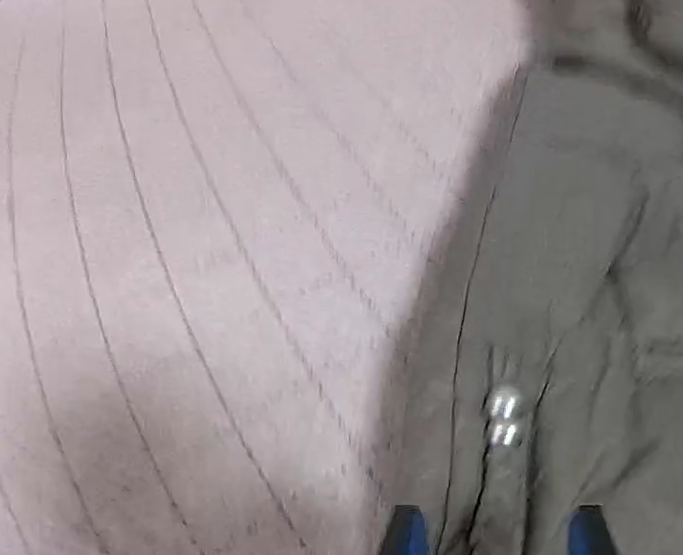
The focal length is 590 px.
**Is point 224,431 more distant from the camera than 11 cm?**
yes

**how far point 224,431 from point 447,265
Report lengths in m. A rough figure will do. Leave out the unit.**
0.11

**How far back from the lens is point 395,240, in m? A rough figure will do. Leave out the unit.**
0.27

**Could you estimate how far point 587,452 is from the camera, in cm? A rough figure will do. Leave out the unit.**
17

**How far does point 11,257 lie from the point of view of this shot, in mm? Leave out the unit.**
271

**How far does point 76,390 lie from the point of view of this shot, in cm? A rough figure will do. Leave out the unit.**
23

